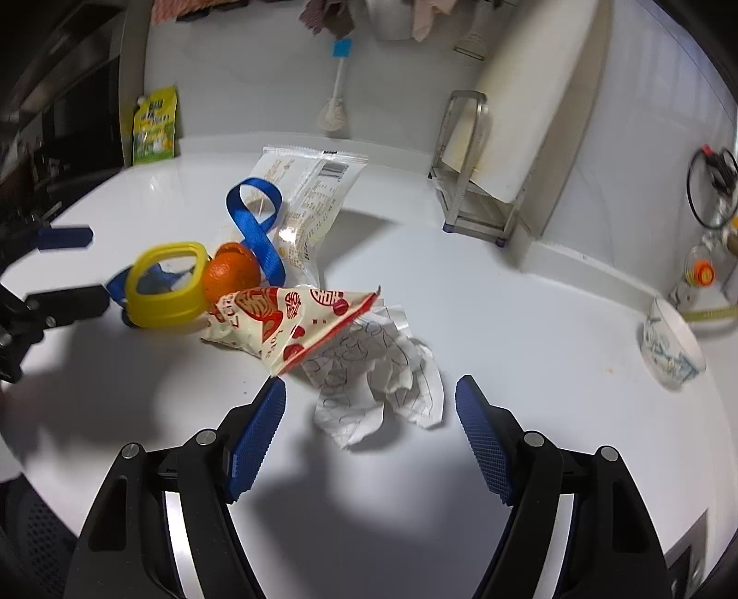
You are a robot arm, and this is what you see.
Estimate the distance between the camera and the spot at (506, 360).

18.9 centimeters

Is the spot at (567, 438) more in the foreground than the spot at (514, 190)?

yes

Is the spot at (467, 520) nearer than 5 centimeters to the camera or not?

no

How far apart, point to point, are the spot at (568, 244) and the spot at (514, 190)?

12.9 centimeters

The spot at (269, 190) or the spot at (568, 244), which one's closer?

the spot at (269, 190)

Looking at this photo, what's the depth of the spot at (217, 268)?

15.9 centimeters

